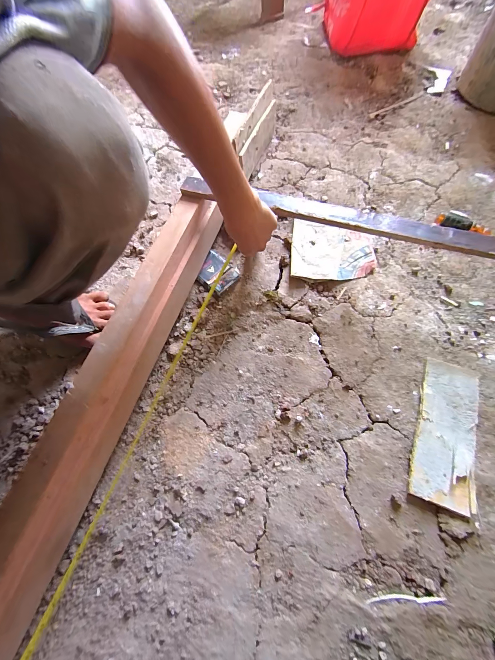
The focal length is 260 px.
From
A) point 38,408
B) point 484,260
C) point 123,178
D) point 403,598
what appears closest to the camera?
point 123,178

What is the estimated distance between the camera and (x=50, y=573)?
14.30 inches

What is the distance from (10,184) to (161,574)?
0.502m

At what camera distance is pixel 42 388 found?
491 mm

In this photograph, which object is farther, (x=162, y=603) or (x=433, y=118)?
(x=433, y=118)

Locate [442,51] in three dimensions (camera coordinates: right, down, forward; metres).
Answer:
(0.692, -0.993, 0.929)

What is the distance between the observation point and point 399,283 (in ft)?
1.775

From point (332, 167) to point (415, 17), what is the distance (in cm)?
63.1

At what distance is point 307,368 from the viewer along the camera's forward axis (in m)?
0.479

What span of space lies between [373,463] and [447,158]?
2.555 feet

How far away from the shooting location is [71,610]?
14.67 inches

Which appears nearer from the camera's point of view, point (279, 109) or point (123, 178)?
point (123, 178)

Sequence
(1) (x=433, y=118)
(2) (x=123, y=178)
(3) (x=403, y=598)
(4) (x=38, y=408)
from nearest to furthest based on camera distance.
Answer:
(2) (x=123, y=178) → (3) (x=403, y=598) → (4) (x=38, y=408) → (1) (x=433, y=118)

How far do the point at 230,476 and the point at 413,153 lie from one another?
878mm

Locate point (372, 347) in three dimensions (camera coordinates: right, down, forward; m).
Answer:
(0.233, 0.033, 0.486)

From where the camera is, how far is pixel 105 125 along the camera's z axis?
0.162 meters

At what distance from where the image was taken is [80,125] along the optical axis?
0.491 feet

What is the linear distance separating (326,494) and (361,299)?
350 mm

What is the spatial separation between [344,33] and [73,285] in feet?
4.027

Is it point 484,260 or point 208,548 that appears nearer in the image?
point 208,548

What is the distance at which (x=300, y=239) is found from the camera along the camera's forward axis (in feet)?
1.882

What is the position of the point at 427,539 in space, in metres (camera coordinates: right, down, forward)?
(0.254, 0.296, 0.370)

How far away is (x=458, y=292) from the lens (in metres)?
0.530
